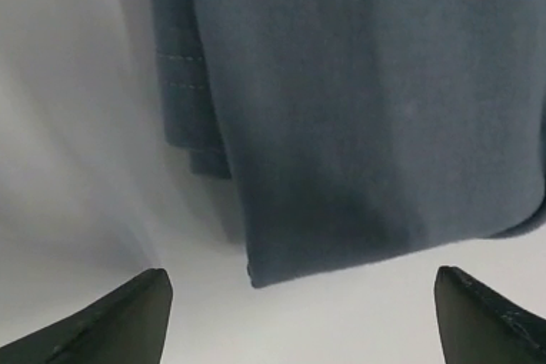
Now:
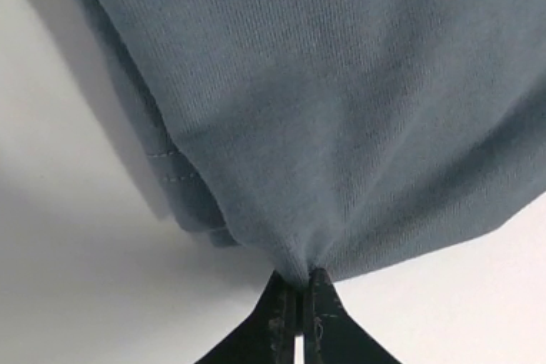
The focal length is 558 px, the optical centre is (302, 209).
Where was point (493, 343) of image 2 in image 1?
hidden
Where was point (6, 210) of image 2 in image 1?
[135, 94]
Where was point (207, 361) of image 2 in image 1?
on the gripper
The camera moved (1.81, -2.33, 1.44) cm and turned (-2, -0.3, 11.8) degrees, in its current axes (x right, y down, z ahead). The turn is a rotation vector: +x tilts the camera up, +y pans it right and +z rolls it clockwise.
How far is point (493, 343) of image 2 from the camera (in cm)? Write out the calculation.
In image 1: hidden, so can't triangulate
Depth by eye ≈ 22.3 cm
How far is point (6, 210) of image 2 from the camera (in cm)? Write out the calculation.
In image 1: (135, 94)
Lens distortion: small
Without the rotation = (135, 94) rotated by (2, 0.3, -11.8) degrees = (115, 110)
Disparity in x = 115 − 6 = 109 px
Pixels from centre = 115 − 302 = -187 px
Depth = (focal length × move right − pixels from centre × move ahead) / disparity = (558 × 1.81 − (-187) × 1.44) / 109 = (1009.98 − (-269.28)) / 109 = 1279.26 / 109 = 11.7 cm
